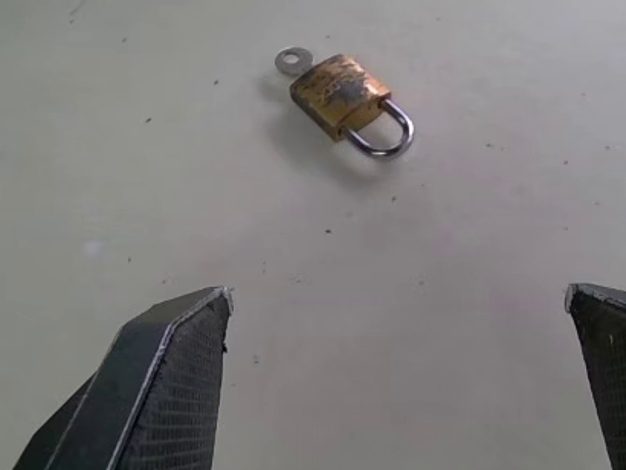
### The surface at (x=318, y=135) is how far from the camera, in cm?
18.0 centimetres.

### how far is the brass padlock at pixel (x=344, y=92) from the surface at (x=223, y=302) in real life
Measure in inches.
3.7 inches.

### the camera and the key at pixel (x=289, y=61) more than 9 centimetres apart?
Yes.

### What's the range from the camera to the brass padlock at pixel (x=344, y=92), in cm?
17.5 centimetres.

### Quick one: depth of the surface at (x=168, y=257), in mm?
160 millimetres.

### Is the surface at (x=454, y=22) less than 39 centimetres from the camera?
Yes.

